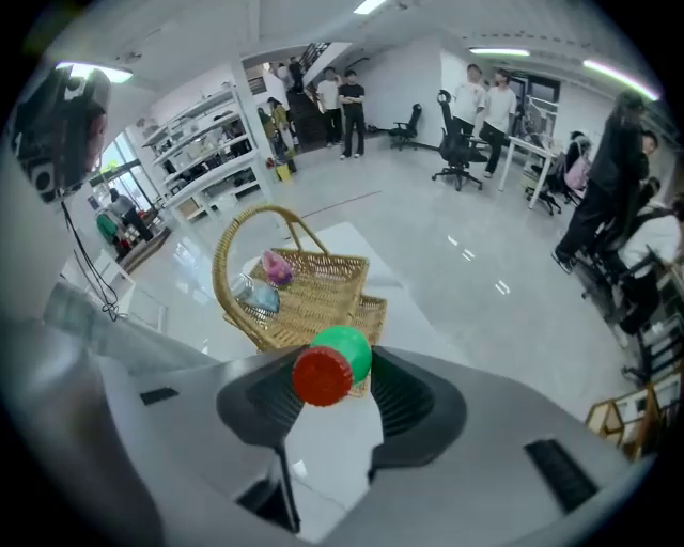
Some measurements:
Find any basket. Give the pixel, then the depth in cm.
column 311, row 305, 23cm
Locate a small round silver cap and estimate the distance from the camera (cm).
There isn't a small round silver cap in this view.
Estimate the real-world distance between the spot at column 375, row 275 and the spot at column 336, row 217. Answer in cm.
Roughly 119cm.
